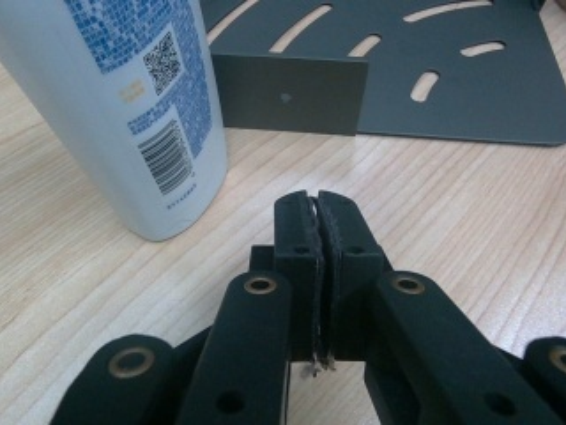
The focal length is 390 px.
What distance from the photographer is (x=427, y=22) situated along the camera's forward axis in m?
0.221

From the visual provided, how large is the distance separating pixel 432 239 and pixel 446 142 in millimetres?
52

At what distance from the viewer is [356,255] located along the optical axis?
0.077 meters

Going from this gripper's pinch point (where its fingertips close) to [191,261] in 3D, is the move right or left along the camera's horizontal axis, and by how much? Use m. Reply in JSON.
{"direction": "left", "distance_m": 0.043}

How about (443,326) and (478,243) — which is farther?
(478,243)

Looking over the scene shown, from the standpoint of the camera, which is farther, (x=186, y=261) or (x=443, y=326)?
(x=186, y=261)

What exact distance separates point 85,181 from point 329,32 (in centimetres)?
15.3

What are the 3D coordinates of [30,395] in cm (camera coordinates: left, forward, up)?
(8.4, 12.5, -6.1)

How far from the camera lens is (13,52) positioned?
0.271 feet

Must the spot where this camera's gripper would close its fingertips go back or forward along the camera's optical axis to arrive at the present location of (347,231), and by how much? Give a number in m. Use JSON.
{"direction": "back", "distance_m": 0.027}

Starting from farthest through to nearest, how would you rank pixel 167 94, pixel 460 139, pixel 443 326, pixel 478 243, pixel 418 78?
pixel 418 78
pixel 460 139
pixel 478 243
pixel 167 94
pixel 443 326

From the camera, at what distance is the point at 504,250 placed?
146mm

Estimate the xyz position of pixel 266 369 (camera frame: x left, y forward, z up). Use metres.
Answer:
(0.002, 0.053, -0.022)

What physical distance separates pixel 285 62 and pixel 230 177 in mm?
53

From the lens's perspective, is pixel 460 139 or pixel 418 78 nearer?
pixel 460 139

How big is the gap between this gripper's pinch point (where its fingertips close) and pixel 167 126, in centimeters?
5.4

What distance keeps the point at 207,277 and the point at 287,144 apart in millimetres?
71

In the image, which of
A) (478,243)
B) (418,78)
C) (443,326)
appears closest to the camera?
(443,326)

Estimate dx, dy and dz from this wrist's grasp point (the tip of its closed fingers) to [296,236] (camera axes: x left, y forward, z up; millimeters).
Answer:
(5, -27, 2)

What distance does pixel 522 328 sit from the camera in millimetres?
131

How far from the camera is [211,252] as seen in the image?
0.150m

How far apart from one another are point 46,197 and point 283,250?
0.136m

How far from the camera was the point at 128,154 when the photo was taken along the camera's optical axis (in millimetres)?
111

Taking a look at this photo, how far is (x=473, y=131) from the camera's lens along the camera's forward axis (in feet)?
0.577

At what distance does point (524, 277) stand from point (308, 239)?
0.332 ft

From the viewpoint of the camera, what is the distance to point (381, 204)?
0.159 metres

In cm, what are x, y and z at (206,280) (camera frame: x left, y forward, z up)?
(2.9, 14.4, -2.6)
